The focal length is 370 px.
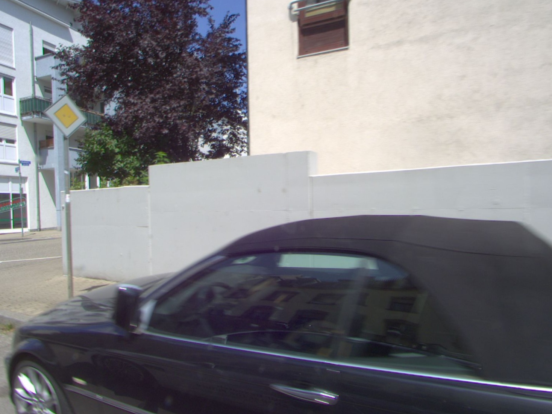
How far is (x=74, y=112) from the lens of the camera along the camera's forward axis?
508 cm

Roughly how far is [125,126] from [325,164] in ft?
16.6

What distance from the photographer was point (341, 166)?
22.1ft

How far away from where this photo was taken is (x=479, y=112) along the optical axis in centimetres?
588

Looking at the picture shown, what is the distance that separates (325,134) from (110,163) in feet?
17.9

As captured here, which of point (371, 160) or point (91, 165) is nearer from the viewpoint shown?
point (371, 160)

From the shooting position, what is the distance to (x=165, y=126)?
8.39 meters

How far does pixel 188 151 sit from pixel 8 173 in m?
17.1

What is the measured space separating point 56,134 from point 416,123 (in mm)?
23077

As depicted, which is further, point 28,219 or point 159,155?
point 28,219

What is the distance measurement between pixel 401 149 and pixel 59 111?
5245 millimetres

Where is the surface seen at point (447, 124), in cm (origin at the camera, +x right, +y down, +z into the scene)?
(275, -127, 605)

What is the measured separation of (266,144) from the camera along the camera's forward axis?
7.30m

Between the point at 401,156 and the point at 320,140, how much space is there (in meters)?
1.44

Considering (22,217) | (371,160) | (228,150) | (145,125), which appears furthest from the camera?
(22,217)

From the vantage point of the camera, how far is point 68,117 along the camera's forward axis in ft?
16.5

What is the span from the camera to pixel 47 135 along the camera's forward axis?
23661 mm

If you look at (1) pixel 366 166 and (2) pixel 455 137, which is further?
(1) pixel 366 166

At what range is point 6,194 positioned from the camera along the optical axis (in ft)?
82.7

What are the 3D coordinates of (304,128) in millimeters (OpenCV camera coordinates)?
(539, -1418, 6971)

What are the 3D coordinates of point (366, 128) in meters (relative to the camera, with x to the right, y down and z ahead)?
(1.58, -1.32, 6.56)

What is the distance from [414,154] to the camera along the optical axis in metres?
6.27

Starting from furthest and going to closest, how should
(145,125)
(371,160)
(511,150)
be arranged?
(145,125)
(371,160)
(511,150)
